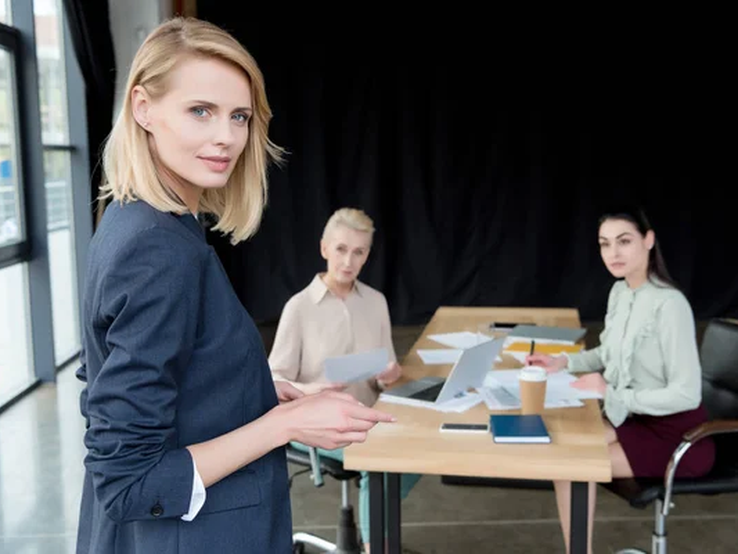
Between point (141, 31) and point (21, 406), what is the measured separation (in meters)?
2.90

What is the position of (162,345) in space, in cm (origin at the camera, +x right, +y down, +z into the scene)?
(-24, 8, 98)

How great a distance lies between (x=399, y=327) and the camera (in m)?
7.53

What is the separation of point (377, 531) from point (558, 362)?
3.36 feet

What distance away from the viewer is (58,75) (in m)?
5.94

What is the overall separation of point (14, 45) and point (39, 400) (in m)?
2.09

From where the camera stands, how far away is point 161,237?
994 millimetres

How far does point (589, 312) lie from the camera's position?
24.7 ft

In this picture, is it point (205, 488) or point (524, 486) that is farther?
point (524, 486)

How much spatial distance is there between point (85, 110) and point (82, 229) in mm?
898

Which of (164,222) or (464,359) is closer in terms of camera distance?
(164,222)

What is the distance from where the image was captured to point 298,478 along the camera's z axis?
3.90 metres

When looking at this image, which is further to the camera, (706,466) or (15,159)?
(15,159)

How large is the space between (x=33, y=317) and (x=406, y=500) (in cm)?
296

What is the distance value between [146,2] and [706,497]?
16.6 ft

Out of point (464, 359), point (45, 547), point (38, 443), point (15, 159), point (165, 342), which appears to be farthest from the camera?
point (15, 159)

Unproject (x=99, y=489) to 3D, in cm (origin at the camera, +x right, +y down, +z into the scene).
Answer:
(-32, 25, 102)

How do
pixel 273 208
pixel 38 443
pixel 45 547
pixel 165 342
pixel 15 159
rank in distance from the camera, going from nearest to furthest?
pixel 165 342, pixel 45 547, pixel 38 443, pixel 15 159, pixel 273 208

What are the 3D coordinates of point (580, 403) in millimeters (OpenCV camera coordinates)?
(616, 369, 2455)

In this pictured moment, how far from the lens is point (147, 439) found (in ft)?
3.24

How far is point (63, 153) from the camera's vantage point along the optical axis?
235 inches

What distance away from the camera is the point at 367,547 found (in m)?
2.43

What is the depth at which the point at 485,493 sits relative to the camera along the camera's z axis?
368cm
